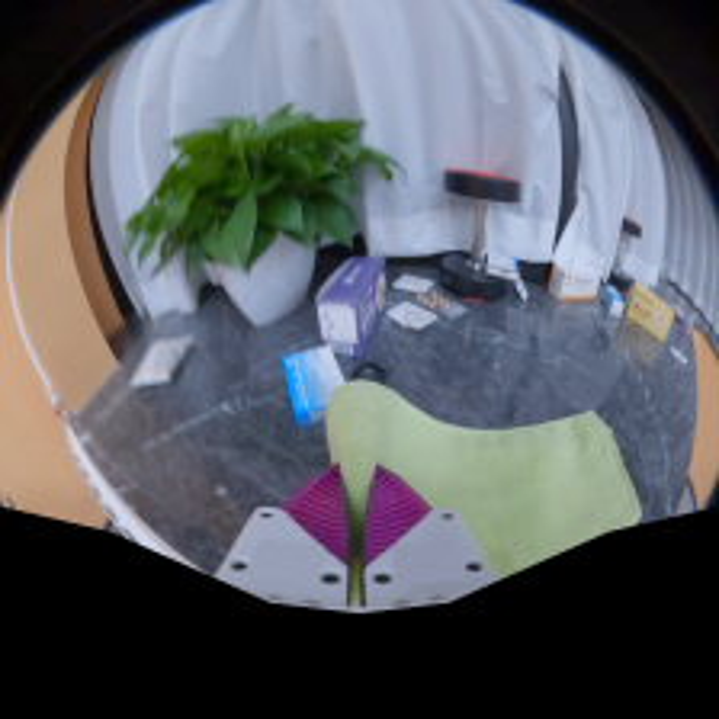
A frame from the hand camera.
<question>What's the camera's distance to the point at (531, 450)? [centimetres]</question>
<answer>25 centimetres</answer>
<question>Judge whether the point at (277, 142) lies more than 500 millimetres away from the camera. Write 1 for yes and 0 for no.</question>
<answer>0</answer>
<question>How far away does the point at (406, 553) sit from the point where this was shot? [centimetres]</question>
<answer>8 centimetres</answer>
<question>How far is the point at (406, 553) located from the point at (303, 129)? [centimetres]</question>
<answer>48 centimetres</answer>
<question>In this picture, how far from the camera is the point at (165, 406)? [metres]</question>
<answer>0.37 metres</answer>
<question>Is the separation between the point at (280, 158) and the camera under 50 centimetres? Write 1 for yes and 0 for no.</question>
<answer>1</answer>
